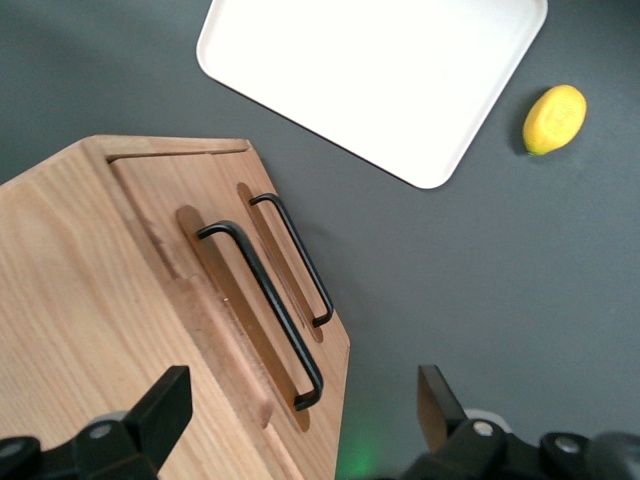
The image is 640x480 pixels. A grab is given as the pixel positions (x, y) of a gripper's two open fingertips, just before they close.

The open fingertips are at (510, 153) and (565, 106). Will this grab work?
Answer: No

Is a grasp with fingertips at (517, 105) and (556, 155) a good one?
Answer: Yes

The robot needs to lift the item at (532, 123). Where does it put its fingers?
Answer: [[541, 158], [554, 82]]

